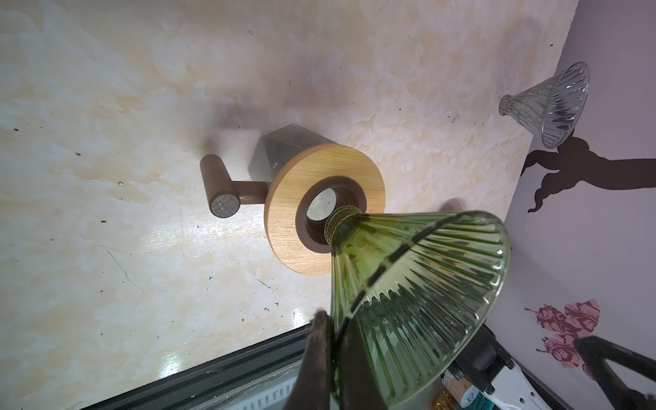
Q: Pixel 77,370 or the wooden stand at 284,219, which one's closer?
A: The wooden stand at 284,219
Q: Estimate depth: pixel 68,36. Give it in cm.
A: 15.8 centimetres
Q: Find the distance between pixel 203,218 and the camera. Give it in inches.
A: 9.3 inches
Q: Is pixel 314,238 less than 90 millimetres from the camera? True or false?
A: False
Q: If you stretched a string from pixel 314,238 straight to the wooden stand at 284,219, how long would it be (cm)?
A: 3.1 centimetres
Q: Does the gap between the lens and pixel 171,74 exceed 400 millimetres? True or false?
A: False
